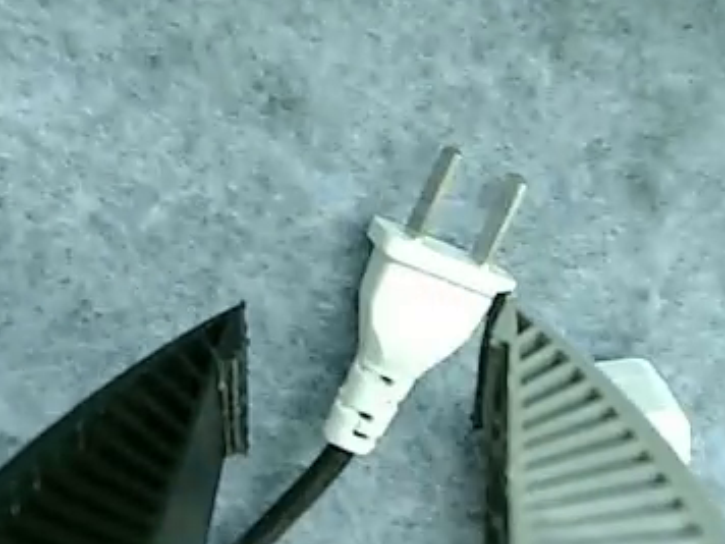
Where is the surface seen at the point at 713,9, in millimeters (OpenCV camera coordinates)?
(56, -42, 149)

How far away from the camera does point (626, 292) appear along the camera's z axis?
0.17 metres

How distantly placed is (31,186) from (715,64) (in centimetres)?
11.2

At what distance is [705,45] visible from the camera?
0.15 m

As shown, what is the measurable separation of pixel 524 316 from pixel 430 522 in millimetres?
69

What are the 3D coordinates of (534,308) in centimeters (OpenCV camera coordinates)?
(3.0, 0.6, 16.5)

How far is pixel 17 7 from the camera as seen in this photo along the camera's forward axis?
0.433ft

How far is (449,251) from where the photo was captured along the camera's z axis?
150 millimetres

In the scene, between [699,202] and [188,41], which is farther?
[699,202]

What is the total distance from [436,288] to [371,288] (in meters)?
0.01

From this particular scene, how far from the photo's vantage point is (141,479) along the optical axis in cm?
9.8

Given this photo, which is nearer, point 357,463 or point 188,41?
point 188,41

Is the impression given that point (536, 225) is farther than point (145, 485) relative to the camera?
Yes

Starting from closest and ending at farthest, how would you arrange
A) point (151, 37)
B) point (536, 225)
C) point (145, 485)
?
1. point (145, 485)
2. point (151, 37)
3. point (536, 225)

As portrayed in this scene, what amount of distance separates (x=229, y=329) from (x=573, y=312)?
70 millimetres

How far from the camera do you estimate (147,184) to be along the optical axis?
146 millimetres

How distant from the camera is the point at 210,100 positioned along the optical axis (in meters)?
0.14

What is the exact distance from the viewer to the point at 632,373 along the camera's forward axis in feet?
0.56

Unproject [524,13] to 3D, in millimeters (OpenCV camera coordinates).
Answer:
(25, -41, 144)

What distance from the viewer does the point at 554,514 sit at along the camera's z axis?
0.09 meters

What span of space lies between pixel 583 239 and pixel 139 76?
79 mm

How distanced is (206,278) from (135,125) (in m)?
0.03

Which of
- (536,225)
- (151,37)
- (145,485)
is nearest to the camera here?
(145,485)
